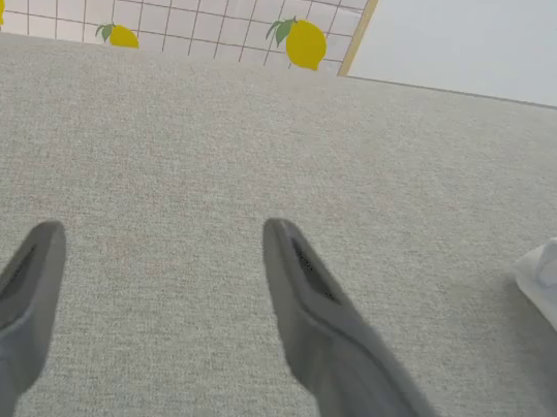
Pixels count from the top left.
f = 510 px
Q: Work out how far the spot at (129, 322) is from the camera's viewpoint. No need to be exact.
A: 8 inches, roughly.
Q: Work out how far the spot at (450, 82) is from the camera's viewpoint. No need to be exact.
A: 53 inches, roughly.
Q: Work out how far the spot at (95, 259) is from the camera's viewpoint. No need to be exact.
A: 9 inches, roughly.
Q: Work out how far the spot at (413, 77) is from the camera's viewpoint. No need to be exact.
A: 51 inches, roughly.
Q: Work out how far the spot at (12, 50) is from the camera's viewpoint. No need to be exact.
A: 14 inches, roughly.
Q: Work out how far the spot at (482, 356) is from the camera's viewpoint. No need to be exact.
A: 10 inches, roughly.
